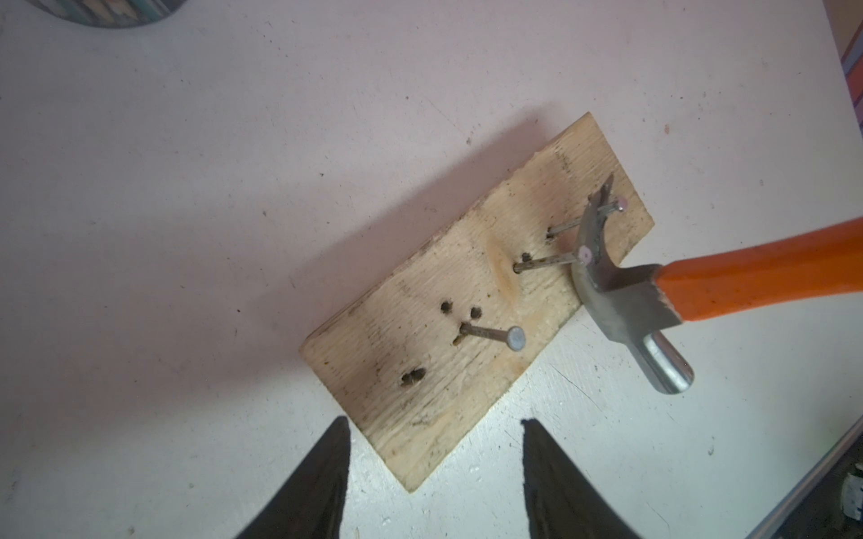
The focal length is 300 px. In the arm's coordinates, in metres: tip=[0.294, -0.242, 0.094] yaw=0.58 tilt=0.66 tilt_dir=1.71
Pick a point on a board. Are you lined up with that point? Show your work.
Board: at (415, 382)
Where the gripper would land if lowered vertically: (402, 397)
Offset right in the image ≈ 0.005 m
Offset up in the image ≈ 0.006 m
Image right, in the arm's axes = (cos(yaw), sin(yaw)) = (cos(0.58), sin(0.58)) = (0.836, 0.548)
Image up, in the arm's axes = (-sin(yaw), cos(yaw)) = (-0.548, 0.836)
Move = offset right * image right + offset up * image up = 0.005 * (0.836, 0.548) + 0.006 * (-0.548, 0.836) = (0.001, 0.008) m
Target = tip + move = (0.294, -0.242) + (0.001, 0.008) = (0.295, -0.234) m
Length of the move = sqrt(0.001^2 + 0.008^2) = 0.008 m
Lined up (within 0.02 m)? 0.008 < 0.02, so yes
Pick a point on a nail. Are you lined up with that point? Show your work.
Nail: at (513, 337)
Where the gripper would land if lowered vertically: (402, 397)
Offset right in the image ≈ 0.030 m
Offset up in the image ≈ 0.028 m
Image right, in the arm's axes = (cos(yaw), sin(yaw)) = (cos(0.58), sin(0.58)) = (0.836, 0.548)
Image up, in the arm's axes = (-sin(yaw), cos(yaw)) = (-0.548, 0.836)
Move = offset right * image right + offset up * image up = 0.030 * (0.836, 0.548) + 0.028 * (-0.548, 0.836) = (0.010, 0.040) m
Target = tip + move = (0.294, -0.242) + (0.010, 0.040) = (0.304, -0.202) m
Length of the move = sqrt(0.010^2 + 0.040^2) = 0.041 m
Lined up (within 0.02 m)? 0.041 >= 0.02, so no
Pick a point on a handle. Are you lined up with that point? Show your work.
Handle: at (786, 277)
Where the gripper would land if lowered vertically: (402, 397)
Offset right in the image ≈ 0.129 m
Offset up in the image ≈ 0.047 m
Image right, in the arm's axes = (cos(yaw), sin(yaw)) = (cos(0.58), sin(0.58)) = (0.836, 0.548)
Image up, in the arm's axes = (-sin(yaw), cos(yaw)) = (-0.548, 0.836)
Move = offset right * image right + offset up * image up = 0.129 * (0.836, 0.548) + 0.047 * (-0.548, 0.836) = (0.082, 0.110) m
Target = tip + move = (0.294, -0.242) + (0.082, 0.110) = (0.376, -0.132) m
Length of the move = sqrt(0.082^2 + 0.110^2) = 0.137 m
Lined up (within 0.02 m)? 0.137 >= 0.02, so no
